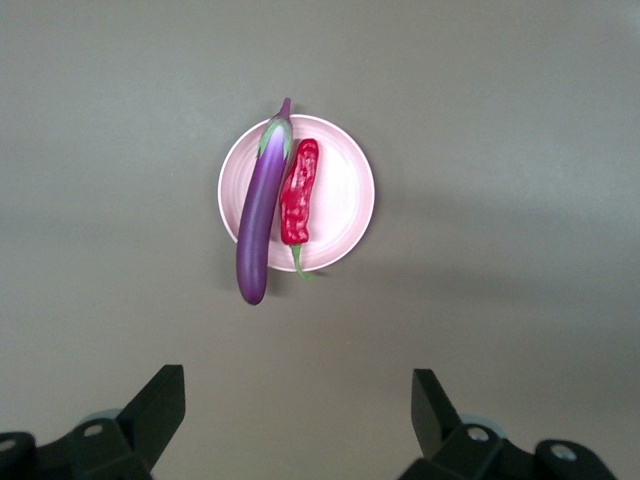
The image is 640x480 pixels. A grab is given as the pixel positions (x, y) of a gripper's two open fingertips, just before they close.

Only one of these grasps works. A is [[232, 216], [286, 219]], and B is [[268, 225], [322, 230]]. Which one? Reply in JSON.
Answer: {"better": "A", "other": "finger_hits_object"}

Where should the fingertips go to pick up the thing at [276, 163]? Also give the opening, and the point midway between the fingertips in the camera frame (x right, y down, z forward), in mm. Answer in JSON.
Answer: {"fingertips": [[239, 196], [285, 206]], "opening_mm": 58, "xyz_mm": [-75, -53, 482]}

